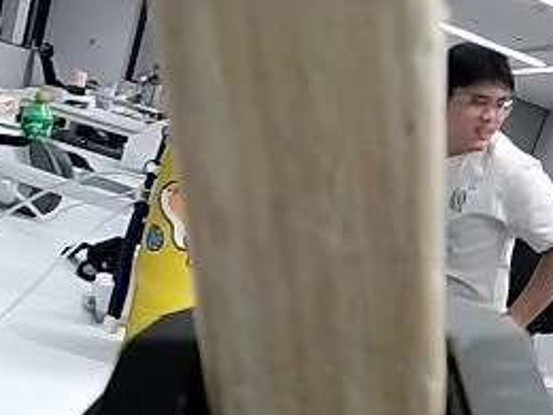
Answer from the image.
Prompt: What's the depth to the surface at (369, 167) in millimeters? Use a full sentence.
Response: Seen from the camera, the surface at (369, 167) lies at a depth of 60 mm.

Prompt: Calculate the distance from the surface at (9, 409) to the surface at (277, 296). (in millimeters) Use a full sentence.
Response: The actual distance between the surface at (9, 409) and the surface at (277, 296) is close to 400 mm.

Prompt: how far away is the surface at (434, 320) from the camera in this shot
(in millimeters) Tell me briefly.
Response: The surface at (434, 320) sits 62 mm from the camera.

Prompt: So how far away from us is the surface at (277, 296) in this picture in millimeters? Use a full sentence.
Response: The distance between the lens and the surface at (277, 296) is 62 mm.

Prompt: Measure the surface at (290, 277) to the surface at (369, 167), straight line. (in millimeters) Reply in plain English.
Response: Straight-line distance, the surface at (290, 277) to the surface at (369, 167): 13 mm.

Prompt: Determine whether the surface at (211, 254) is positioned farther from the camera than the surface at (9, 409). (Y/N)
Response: N

